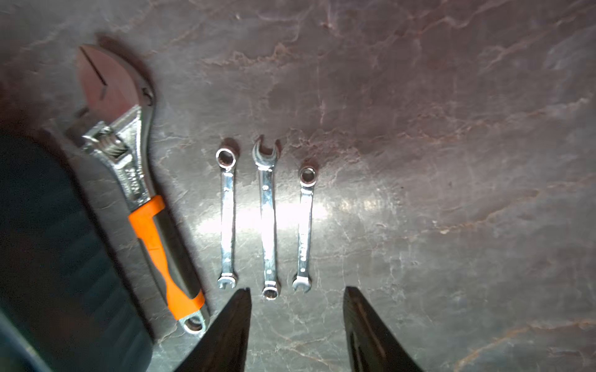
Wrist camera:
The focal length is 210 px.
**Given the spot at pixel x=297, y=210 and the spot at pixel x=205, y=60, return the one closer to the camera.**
the spot at pixel x=205, y=60

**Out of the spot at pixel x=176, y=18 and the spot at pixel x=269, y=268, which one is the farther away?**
the spot at pixel x=269, y=268

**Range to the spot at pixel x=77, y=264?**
~5.3 in

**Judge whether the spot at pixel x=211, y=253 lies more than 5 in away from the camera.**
yes

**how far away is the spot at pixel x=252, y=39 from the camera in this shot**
~4.4 in

